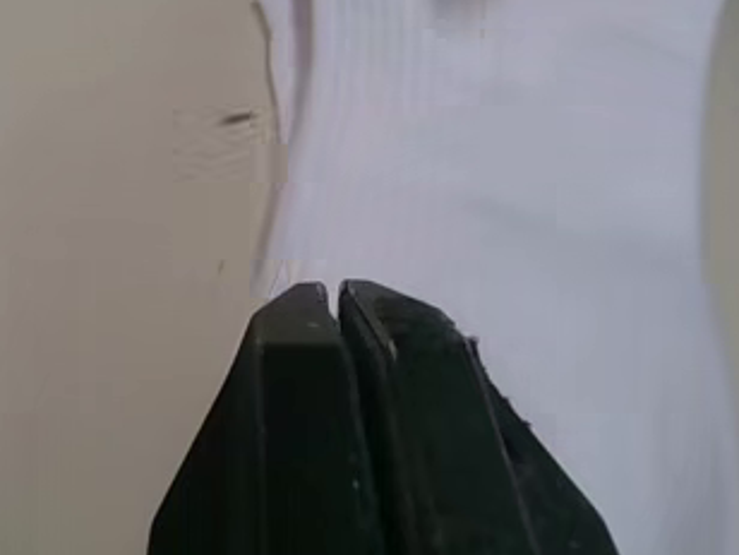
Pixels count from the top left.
Question: In this picture, how far from the camera is point (728, 428)?
(1) 11.3 cm
(2) 18.2 cm
(3) 7.0 cm
Answer: (2) 18.2 cm

Question: What's the depth of point (183, 241) in this frame?
(1) 20.2 cm
(2) 13.0 cm
Answer: (1) 20.2 cm

Question: Range to point (531, 496)?
(1) 6.8 cm
(2) 4.0 cm
Answer: (1) 6.8 cm

Question: Say the depth of point (459, 92).
(1) 3.5 cm
(2) 22.1 cm
(3) 6.5 cm
(4) 12.0 cm
Answer: (2) 22.1 cm

Question: Check which of point (668, 99) and point (27, 416) is farther from the camera.
(1) point (668, 99)
(2) point (27, 416)
Answer: (1) point (668, 99)

